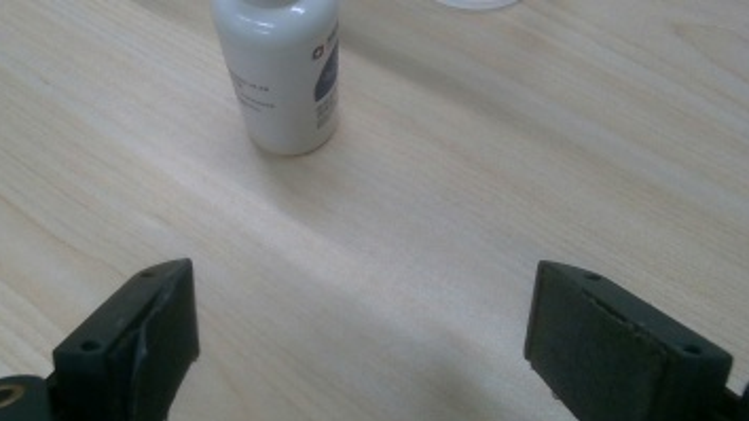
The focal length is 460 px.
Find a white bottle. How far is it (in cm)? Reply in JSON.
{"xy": [278, 32], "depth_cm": 10.3}
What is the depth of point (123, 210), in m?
0.15
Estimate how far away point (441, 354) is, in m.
0.13
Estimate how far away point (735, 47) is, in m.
0.16
